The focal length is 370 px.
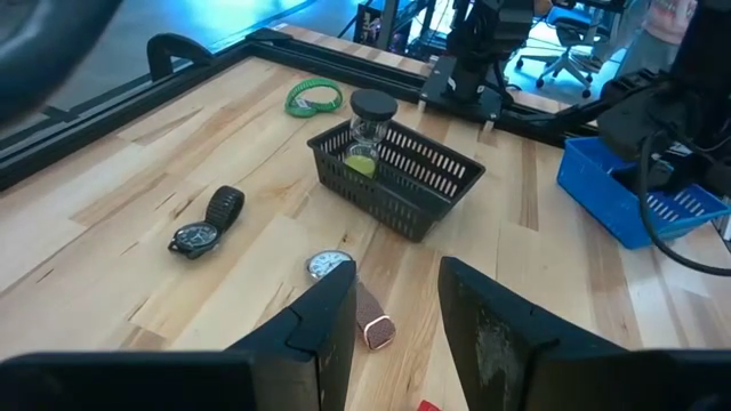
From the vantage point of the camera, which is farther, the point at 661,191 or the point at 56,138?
the point at 661,191

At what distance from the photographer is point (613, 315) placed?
0.34 meters

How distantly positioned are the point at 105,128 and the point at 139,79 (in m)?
2.22

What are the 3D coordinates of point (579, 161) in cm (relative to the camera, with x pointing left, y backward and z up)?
(-25.7, -44.7, 5.8)

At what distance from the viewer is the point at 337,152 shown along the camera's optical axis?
0.41m

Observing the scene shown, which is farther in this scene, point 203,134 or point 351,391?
point 203,134

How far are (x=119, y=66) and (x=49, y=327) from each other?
2629mm

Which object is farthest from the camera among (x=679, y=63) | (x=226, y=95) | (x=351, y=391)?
(x=226, y=95)

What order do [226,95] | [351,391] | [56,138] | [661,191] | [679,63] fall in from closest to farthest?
[351,391]
[679,63]
[56,138]
[661,191]
[226,95]

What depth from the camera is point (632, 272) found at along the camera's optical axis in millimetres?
385

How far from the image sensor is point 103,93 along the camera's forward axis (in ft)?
6.73

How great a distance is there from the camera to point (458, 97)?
0.57 meters

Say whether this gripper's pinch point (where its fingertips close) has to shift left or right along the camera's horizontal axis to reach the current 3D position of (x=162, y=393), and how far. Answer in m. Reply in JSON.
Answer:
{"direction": "left", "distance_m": 0.030}

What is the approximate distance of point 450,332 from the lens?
0.310 ft

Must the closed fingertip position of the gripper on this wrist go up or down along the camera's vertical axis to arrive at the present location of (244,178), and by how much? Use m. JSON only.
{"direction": "up", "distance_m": 0.052}

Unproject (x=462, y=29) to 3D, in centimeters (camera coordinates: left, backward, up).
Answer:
(-13.2, -51.6, 25.3)

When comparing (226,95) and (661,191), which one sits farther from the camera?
(226,95)

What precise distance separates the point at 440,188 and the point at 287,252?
189 mm

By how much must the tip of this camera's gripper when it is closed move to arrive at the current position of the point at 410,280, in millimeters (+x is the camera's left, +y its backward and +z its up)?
(-28, -223, -45)

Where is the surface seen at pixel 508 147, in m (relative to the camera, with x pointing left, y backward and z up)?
(-0.206, -0.540, 0.089)

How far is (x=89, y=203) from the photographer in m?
0.34

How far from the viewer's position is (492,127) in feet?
1.89

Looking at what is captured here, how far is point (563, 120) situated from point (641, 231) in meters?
0.22

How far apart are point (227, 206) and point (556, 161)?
0.45 meters

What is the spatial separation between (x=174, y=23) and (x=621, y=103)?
3.44 m

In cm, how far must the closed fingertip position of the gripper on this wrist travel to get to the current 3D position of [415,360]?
19.4

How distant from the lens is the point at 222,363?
0.113ft
